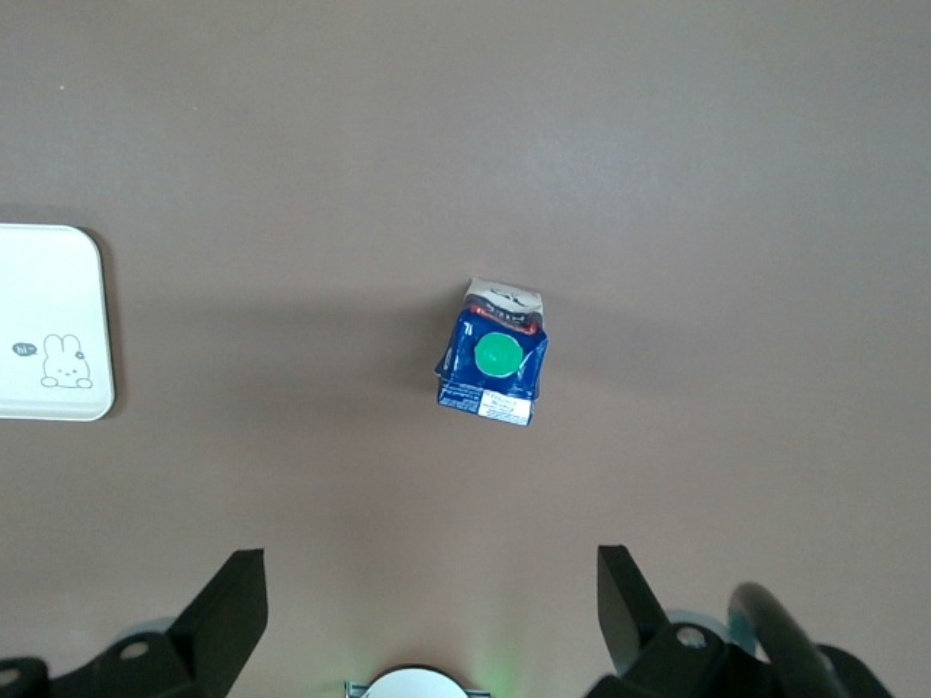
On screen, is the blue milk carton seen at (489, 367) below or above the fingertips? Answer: above
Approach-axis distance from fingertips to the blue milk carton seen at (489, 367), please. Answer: 10.0 inches
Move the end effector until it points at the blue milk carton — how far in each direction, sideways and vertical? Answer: 1.1 inches right / 0.7 inches up
